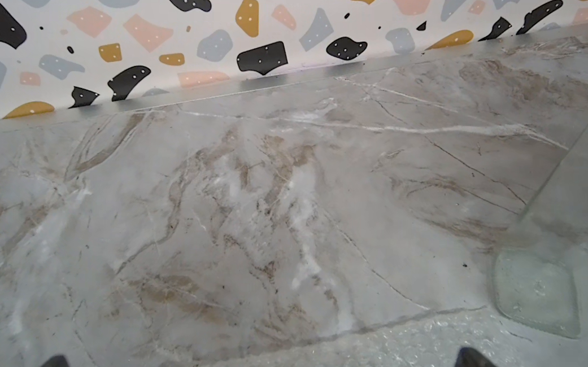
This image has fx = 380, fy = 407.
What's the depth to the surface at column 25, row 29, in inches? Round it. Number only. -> 13
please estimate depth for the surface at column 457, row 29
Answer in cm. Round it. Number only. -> 47
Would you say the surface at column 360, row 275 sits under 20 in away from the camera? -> Yes
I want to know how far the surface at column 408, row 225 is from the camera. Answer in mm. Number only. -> 303
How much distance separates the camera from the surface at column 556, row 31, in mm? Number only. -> 481
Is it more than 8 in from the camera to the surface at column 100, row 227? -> Yes
